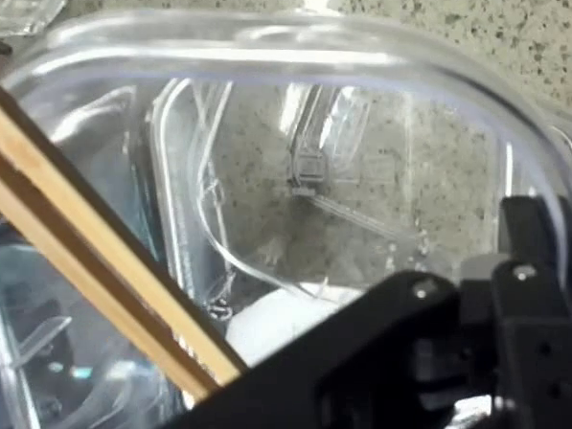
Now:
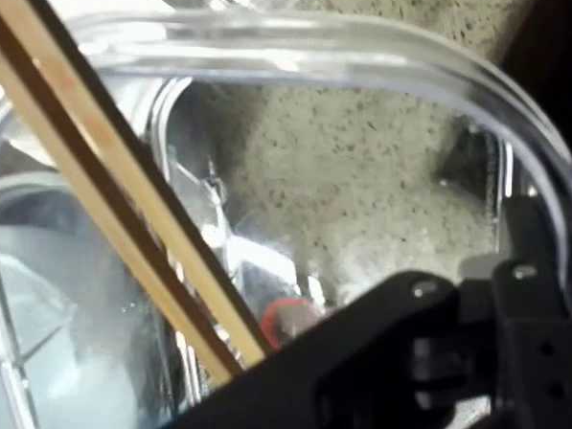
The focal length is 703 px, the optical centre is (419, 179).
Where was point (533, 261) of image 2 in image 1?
on the gripper
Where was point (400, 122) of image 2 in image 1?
out of view
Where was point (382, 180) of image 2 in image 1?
out of view
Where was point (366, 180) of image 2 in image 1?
out of view
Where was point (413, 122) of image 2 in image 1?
out of view
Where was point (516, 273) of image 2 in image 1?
on the gripper
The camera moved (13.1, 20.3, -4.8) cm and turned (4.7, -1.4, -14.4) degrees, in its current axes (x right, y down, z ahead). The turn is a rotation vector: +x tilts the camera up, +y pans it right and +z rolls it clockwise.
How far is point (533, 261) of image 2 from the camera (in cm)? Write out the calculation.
Match in image 1: it moves with the camera, so can't triangulate
Depth by eye ≈ 13.2 cm
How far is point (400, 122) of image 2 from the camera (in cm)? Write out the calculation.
Match in image 1: out of view, so can't triangulate
Depth by eye ≈ 42.0 cm
